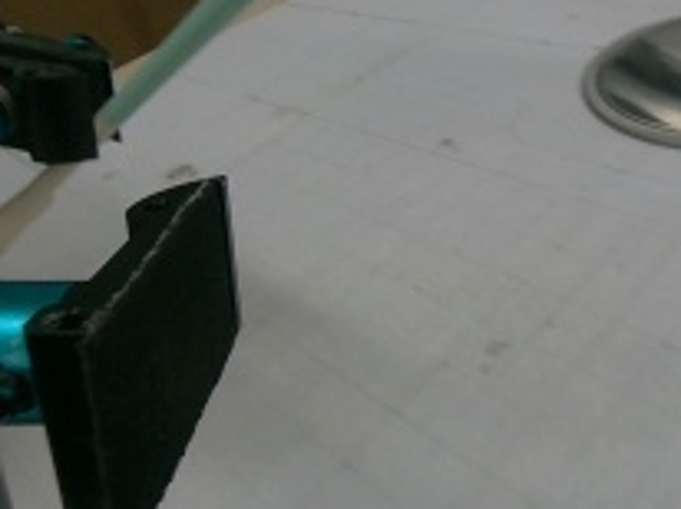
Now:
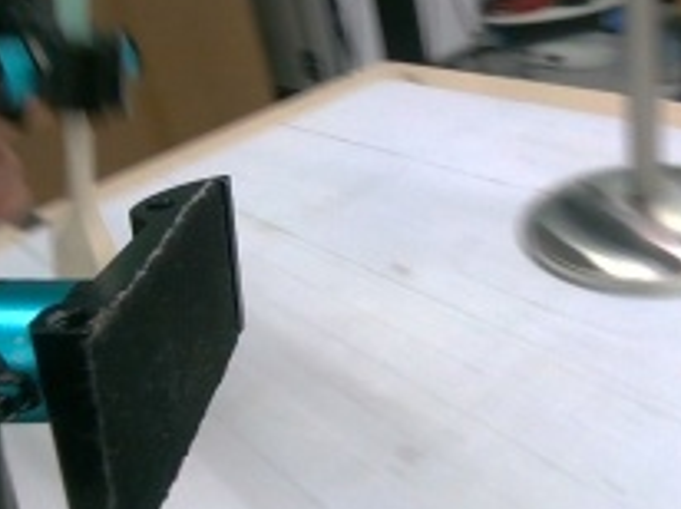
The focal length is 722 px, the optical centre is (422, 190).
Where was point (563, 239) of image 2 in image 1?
[632, 100]
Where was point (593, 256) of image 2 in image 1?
[671, 115]
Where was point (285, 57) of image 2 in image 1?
out of view
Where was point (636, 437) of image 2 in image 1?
out of view
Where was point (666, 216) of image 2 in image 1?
out of view
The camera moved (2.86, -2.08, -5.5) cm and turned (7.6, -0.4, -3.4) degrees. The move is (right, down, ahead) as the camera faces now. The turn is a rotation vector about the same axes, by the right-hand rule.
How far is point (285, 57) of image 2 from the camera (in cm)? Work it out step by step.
In image 1: out of view, so can't triangulate
Depth ≈ 246.1 cm
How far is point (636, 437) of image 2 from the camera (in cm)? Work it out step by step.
In image 1: out of view, so can't triangulate
Depth ≈ 28.8 cm
